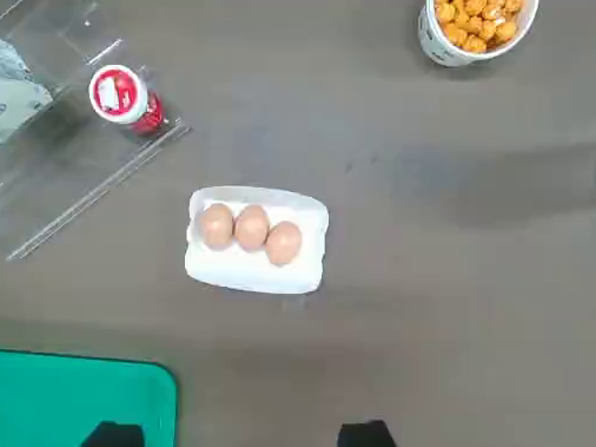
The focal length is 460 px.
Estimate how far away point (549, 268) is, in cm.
59.7
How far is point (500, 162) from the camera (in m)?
0.57
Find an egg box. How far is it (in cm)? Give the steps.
Position in the image: (234, 269)
Endpoints: (187, 231), (324, 247)
Apparent size = √((324 − 187)² + (247 − 231)²) = 138 px
Actual size ≈ 17.2 cm
Depth = focal length × actual size / apparent size = 460 × 17.2 / 138 = 57.3 cm
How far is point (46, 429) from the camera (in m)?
0.64
